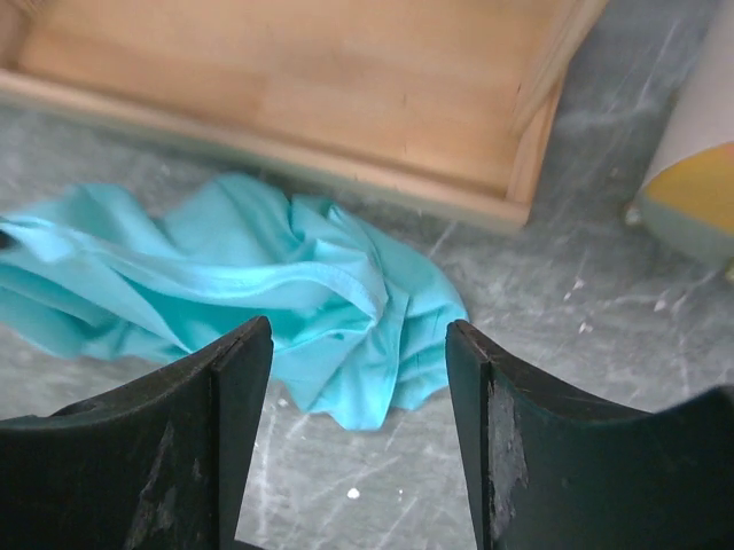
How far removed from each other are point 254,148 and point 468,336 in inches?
12.93

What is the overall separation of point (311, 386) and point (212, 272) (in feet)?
0.454

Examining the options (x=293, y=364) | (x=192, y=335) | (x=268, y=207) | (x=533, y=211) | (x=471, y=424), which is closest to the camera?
(x=471, y=424)

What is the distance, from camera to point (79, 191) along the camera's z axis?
38.2cm

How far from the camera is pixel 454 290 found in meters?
0.413

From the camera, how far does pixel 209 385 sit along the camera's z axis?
0.103m

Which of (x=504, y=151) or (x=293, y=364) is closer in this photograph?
(x=293, y=364)

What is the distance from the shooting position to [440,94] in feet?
1.461

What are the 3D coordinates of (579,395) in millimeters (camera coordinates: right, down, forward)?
(37, 23, 82)

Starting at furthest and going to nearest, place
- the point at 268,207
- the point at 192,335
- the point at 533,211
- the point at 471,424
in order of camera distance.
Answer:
the point at 533,211 > the point at 268,207 > the point at 192,335 > the point at 471,424

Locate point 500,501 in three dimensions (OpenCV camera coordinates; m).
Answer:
(0.027, 0.049, 0.095)

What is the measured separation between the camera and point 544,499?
7.3 centimetres

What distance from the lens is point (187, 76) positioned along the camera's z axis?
1.519ft

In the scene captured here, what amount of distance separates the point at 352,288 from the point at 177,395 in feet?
0.689

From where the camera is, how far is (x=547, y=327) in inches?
16.66

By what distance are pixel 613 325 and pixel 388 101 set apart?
30.6 cm

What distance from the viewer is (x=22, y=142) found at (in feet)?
1.548

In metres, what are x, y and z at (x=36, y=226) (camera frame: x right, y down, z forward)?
(-0.179, -0.024, 0.235)

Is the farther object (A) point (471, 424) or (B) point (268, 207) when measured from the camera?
(B) point (268, 207)

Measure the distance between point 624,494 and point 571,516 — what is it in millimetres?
16

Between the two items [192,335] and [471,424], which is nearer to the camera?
[471,424]

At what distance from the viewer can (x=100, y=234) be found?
1.206 feet

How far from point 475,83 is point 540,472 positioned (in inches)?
17.20
